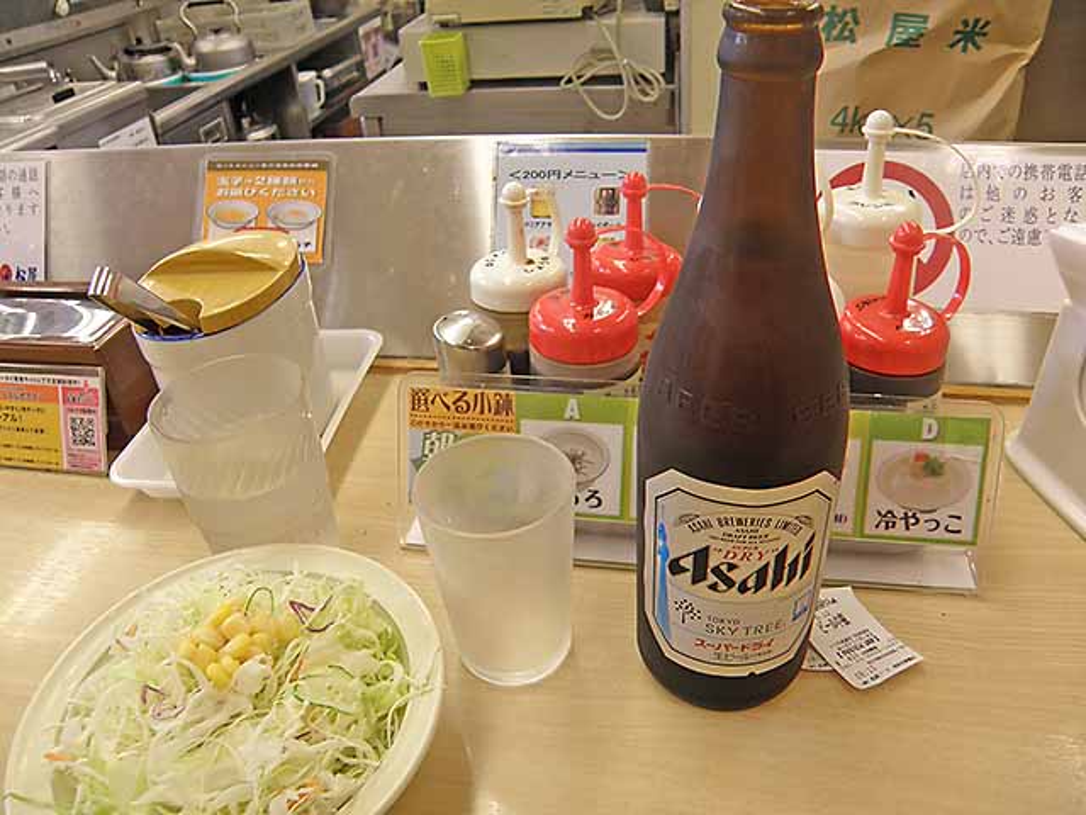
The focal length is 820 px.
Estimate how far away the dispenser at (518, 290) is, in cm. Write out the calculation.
Opposite edges: (511, 182), (524, 373)
True size ≈ 11.0 cm
Size in the image = √((524 − 511)² + (373 − 182)²) = 191 px
Distance = focal length × true size / size in the image = 820 × 11.0 / 191 = 47.2 cm
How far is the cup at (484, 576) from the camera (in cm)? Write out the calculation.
Opposite edges: (495, 434), (495, 685)
True size ≈ 10.5 cm
Size in the image = 685 − 434 = 251 px
Distance = focal length × true size / size in the image = 820 × 10.5 / 251 = 34.3 cm
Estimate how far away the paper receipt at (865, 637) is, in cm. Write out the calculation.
Opposite edges: (821, 589), (905, 671)
True size ≈ 5.1 cm
Size in the image = √((905 − 821)² + (671 − 589)²) = 117 px
Distance = focal length × true size / size in the image = 820 × 5.1 / 117 = 35.7 cm
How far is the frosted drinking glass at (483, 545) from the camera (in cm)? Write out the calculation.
Opposite edges: (496, 434), (496, 685)
True size ≈ 10.5 cm
Size in the image = 685 − 434 = 251 px
Distance = focal length × true size / size in the image = 820 × 10.5 / 251 = 34.3 cm
